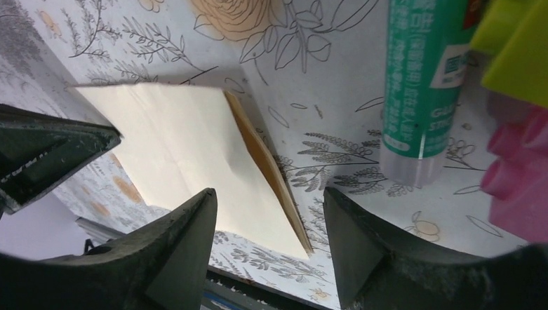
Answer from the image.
Prompt: From this vantage point, how far off is the spot at x=375, y=37 (inches)?
Response: That's 3.6 inches.

Prompt: Is the spot at x=83, y=93 farther from the camera than the spot at x=443, y=57? Reply YES or NO.
Response: YES

Prompt: Please tell me whether the spot at x=280, y=231 or the spot at x=119, y=240 is farther from the camera.
Response: The spot at x=280, y=231 is farther.

Prompt: Find the distance between the spot at x=463, y=50 and the camera. Give it in inches.
Response: Close to 2.7 inches.

